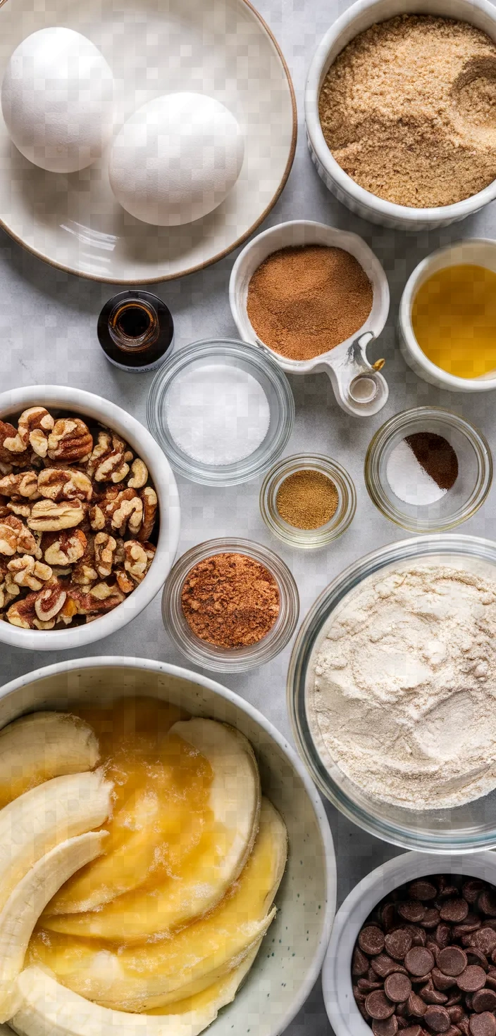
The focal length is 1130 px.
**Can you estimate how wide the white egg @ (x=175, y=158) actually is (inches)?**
Around 2 in.

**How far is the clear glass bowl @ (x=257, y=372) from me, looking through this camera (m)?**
Around 0.48 m.

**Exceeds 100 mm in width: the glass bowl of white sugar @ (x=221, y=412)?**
No.

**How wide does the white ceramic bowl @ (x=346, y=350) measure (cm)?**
Around 6 cm.

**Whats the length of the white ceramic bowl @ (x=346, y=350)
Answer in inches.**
Around 3 in.

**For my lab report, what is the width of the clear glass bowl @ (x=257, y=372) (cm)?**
Around 6 cm.

